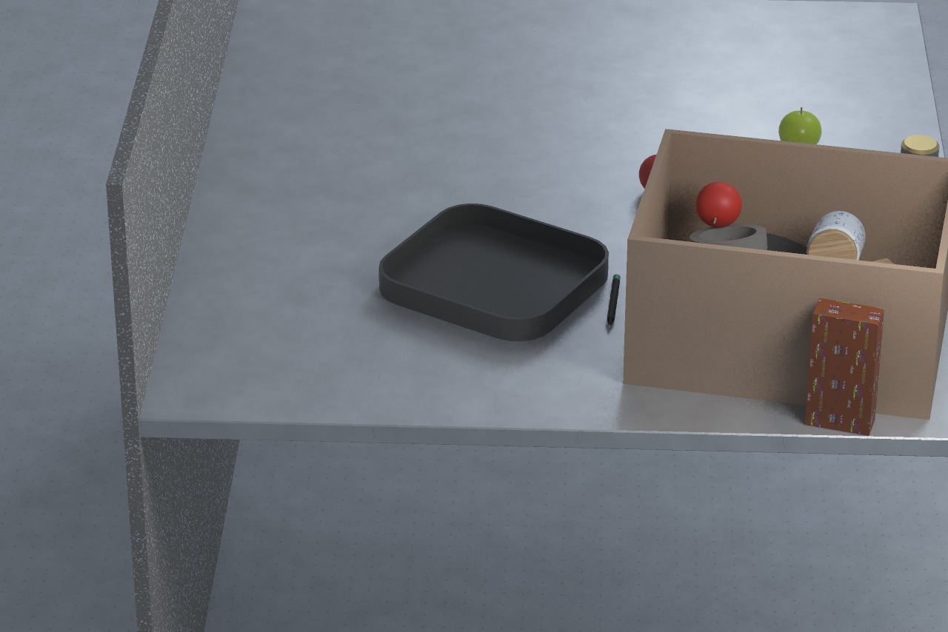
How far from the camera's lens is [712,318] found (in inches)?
158.23

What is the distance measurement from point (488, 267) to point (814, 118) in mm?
593

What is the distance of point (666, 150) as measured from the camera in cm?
419.4

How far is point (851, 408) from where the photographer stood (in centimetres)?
398.4

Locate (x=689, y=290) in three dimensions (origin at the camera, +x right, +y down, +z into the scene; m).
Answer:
(0.275, -0.033, 4.005)

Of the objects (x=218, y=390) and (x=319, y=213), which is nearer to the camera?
(x=218, y=390)

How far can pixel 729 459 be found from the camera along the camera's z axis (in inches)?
203.68

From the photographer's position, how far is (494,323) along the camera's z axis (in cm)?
418.5

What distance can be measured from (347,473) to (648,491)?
494mm

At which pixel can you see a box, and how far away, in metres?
(843, 366), 3.955 metres

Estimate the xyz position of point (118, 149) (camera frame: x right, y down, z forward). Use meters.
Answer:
(-0.444, -0.207, 3.908)

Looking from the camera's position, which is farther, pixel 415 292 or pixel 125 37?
pixel 125 37

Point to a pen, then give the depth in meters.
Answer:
(613, 299), 4.260 meters

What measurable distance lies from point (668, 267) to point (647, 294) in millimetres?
51

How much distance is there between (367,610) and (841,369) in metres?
1.138

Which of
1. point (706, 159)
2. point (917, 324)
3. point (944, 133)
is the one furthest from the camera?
point (944, 133)

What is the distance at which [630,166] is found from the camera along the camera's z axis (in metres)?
4.594

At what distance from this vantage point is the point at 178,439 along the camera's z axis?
4.421 m

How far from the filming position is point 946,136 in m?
6.117
